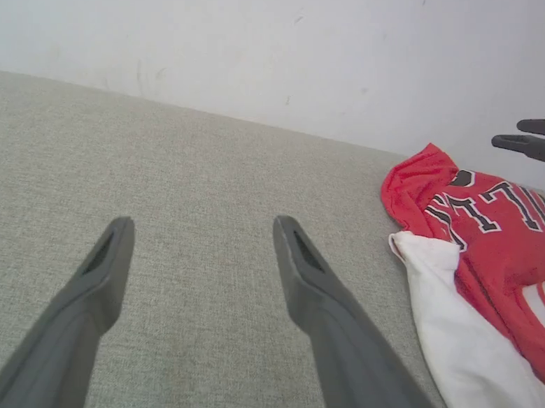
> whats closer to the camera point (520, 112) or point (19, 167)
Between point (520, 112) and point (19, 167), the one more in the foreground is point (19, 167).
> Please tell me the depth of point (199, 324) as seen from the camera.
Judging by eye, point (199, 324) is 19.9 centimeters from the camera.
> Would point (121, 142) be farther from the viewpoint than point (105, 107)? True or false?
false
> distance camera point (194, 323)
The estimated depth of point (194, 323) from the camera is 19.8 centimeters.
